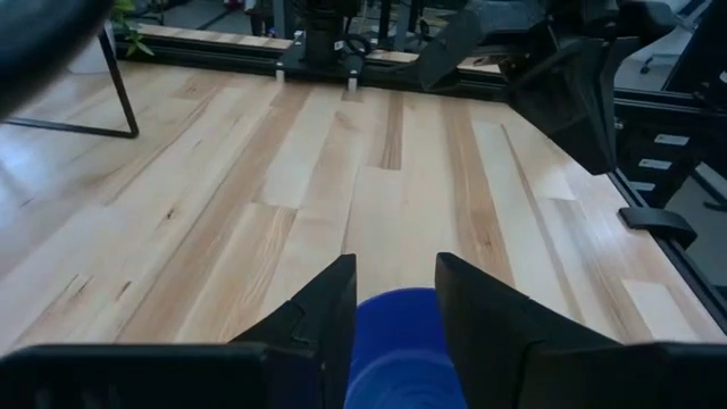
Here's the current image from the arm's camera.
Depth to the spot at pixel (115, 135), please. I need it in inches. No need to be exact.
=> Close to 16 in.
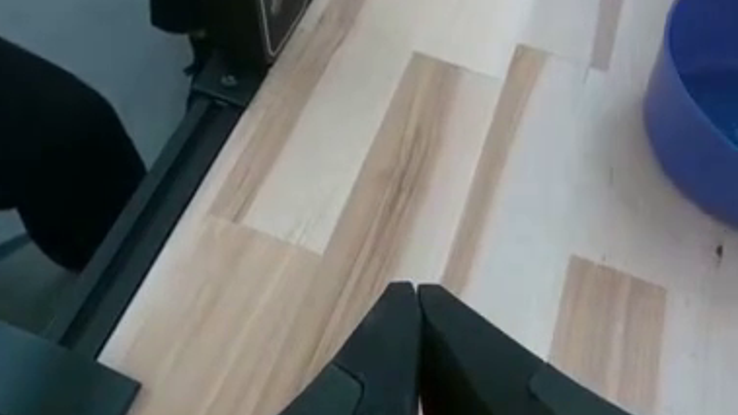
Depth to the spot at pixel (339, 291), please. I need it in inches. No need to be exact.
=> Close to 9 in.
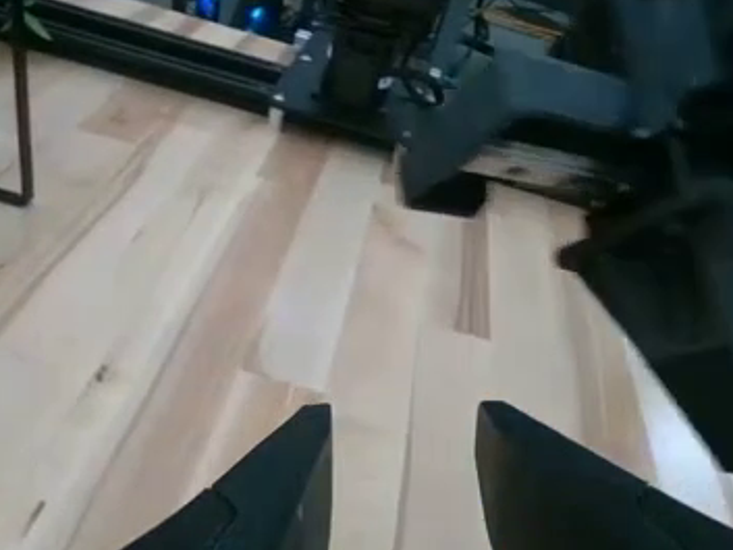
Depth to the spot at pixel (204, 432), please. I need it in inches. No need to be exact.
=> Close to 12 in.
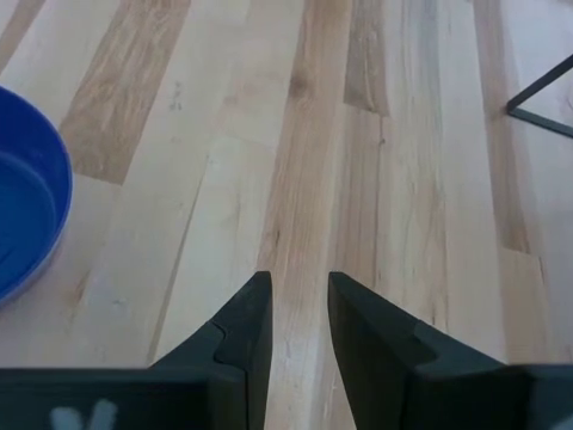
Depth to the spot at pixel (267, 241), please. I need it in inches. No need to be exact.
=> Close to 9 in.
